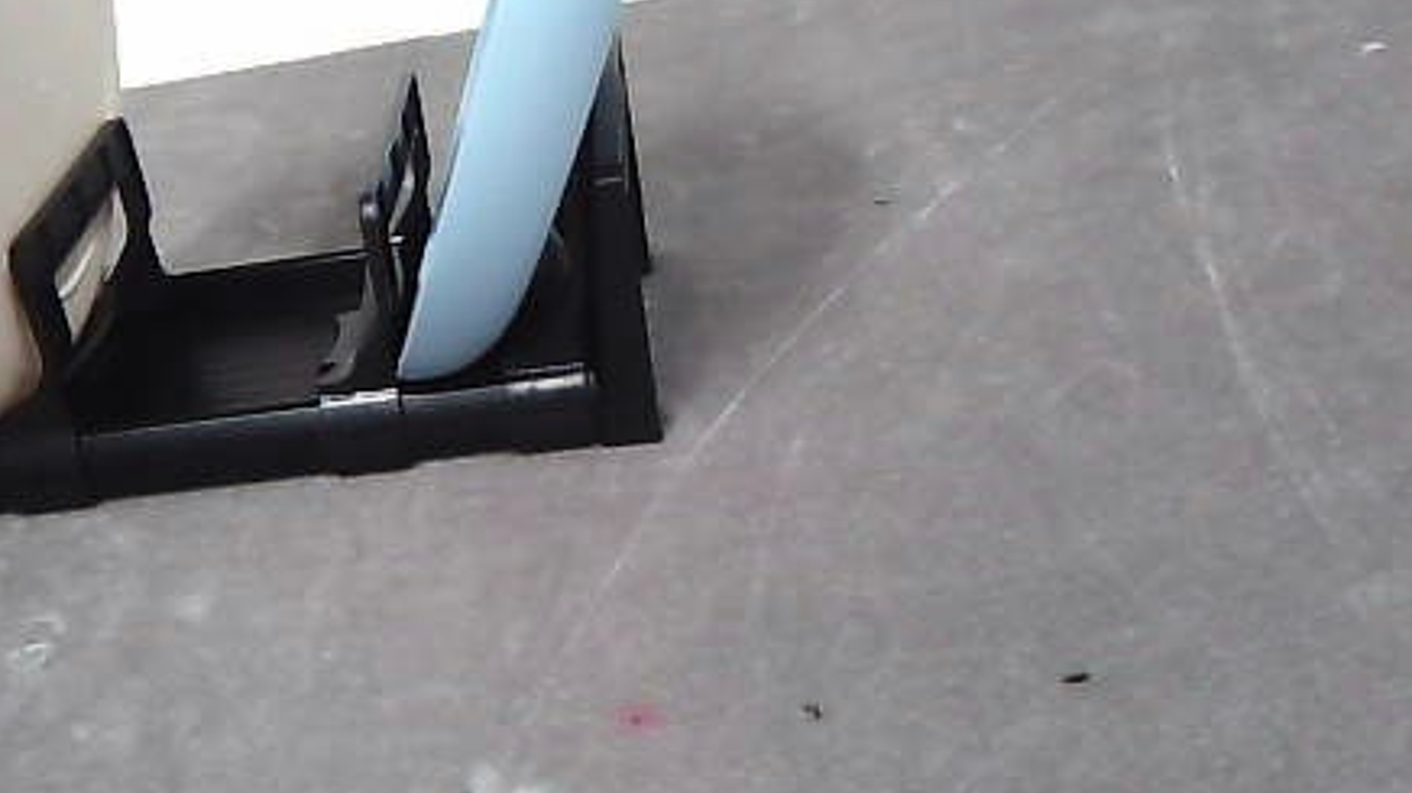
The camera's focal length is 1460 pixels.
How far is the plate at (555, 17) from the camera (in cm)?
32.0
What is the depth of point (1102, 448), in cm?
35.6
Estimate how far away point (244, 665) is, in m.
0.346
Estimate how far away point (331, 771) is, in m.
0.311
